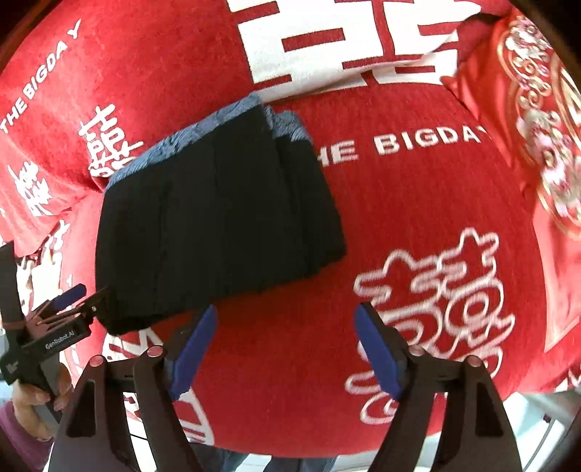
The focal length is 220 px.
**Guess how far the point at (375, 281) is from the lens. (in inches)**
around 7.2 inches

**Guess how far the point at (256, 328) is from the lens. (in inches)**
around 8.0 inches

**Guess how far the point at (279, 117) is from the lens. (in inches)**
around 8.2 inches

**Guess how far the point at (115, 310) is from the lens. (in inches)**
around 6.9 inches

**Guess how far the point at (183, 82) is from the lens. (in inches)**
around 8.1 inches

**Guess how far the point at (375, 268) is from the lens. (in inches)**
around 7.3 inches

